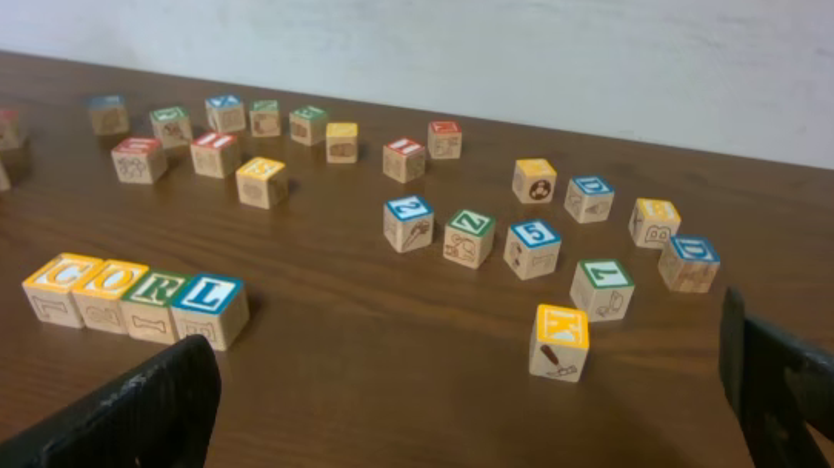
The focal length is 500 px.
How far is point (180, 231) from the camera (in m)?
0.387
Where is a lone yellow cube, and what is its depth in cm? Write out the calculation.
Position in the image: (557, 340)
Endpoints: (553, 380), (565, 308)
Span in the image = √((565 − 553)² + (380 − 308)²) = 73 px
Real span ≈ 4.3 cm
Distance = focal length × real span ÷ span in the image = 500 × 4.3 ÷ 73 = 29.5 cm
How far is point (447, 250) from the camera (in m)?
0.384
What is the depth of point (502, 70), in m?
0.594
